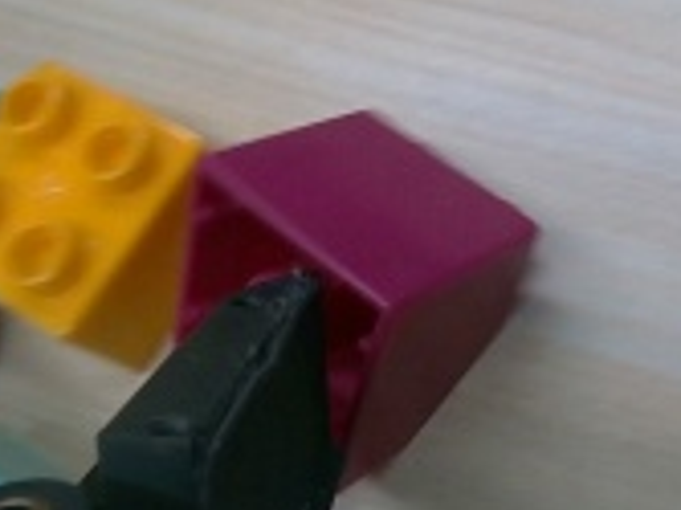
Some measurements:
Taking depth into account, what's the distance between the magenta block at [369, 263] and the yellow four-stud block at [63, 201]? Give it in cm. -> Roughly 5.5 centimetres.
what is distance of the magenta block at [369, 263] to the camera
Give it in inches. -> Roughly 3.5 inches from the viewpoint.
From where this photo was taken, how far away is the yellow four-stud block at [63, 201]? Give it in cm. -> The camera is 12.7 centimetres from the yellow four-stud block at [63, 201].
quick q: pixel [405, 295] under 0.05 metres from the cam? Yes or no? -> No.
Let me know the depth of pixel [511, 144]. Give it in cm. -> It's 13.0 centimetres away.
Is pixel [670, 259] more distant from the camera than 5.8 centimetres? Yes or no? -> Yes.
